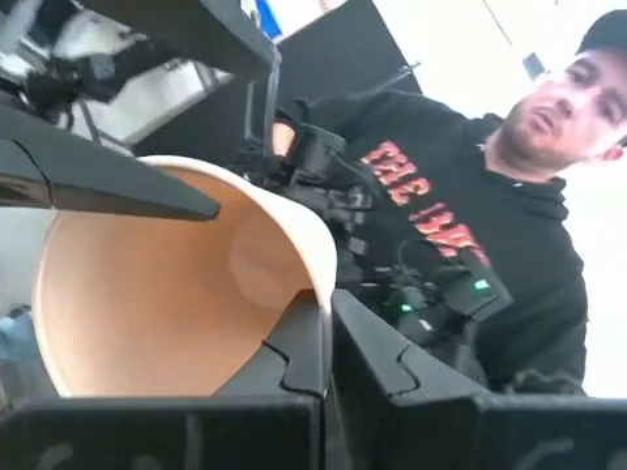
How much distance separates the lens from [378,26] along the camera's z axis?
228.9cm

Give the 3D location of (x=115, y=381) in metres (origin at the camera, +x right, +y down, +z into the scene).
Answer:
(-0.057, 0.042, 0.117)

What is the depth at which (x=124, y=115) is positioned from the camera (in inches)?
117.88

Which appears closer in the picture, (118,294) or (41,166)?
(41,166)

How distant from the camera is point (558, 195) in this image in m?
0.720

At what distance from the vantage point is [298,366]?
67 millimetres

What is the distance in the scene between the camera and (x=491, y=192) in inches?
28.40

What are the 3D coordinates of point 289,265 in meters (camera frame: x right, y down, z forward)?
(-0.009, 0.011, 0.156)

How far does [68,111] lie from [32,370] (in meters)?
0.487

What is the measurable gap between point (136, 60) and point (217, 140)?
6.546ft

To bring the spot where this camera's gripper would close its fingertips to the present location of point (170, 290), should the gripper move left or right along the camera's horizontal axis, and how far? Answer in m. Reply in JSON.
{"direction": "left", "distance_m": 0.053}

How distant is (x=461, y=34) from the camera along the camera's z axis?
265.9 centimetres

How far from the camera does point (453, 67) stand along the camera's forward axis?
2.650 meters

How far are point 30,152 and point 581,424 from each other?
95mm

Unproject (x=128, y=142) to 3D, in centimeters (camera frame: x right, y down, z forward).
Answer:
(-127.4, -63.4, 283.1)

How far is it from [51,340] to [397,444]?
0.093 meters

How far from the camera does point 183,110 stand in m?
2.734

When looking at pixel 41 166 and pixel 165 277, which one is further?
pixel 165 277

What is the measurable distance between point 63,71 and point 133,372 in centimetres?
72.0

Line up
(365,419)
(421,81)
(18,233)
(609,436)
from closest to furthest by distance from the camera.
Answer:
(609,436) → (365,419) → (18,233) → (421,81)

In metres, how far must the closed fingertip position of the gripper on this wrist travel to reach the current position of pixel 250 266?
0.057

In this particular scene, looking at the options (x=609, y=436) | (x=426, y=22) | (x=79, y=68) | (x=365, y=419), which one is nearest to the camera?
(x=609, y=436)

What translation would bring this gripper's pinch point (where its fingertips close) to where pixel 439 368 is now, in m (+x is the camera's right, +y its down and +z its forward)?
(0.017, 0.001, -0.042)

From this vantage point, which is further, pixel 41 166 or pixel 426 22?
pixel 426 22

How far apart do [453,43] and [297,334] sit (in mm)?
2972

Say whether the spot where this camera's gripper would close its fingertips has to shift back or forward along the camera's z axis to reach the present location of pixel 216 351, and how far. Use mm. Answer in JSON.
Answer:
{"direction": "forward", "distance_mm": 35}

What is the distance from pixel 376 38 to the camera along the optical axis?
2.288 meters
